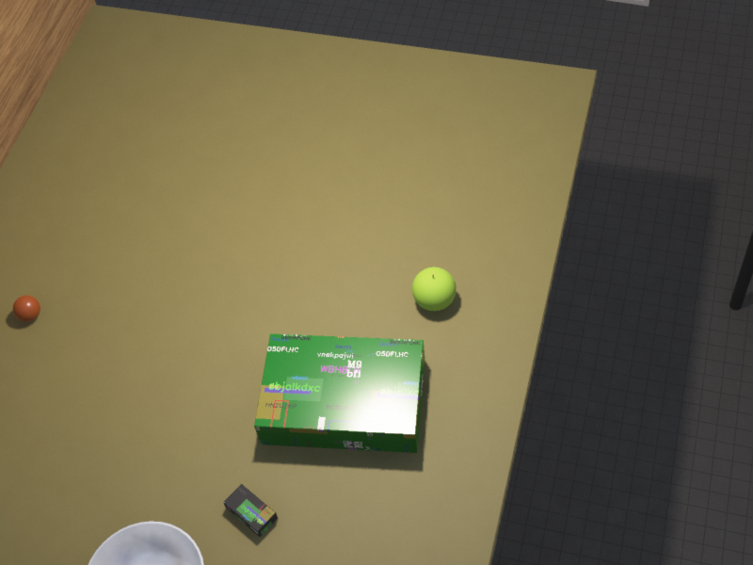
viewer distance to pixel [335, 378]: 5.5 ft
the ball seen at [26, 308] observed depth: 6.0 ft
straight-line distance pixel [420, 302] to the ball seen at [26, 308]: 2.1 ft
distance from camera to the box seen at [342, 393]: 5.5 ft
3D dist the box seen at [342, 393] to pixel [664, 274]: 4.2 ft
